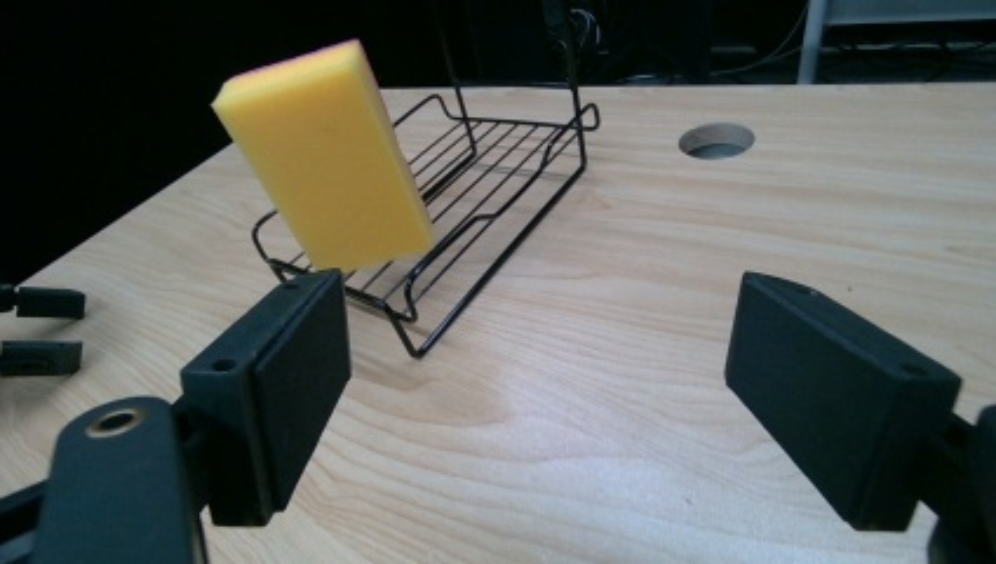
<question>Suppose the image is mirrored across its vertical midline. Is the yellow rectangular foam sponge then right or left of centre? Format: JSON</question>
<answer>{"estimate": "right"}</answer>
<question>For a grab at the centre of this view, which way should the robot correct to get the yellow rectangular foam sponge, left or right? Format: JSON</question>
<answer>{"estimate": "left"}</answer>
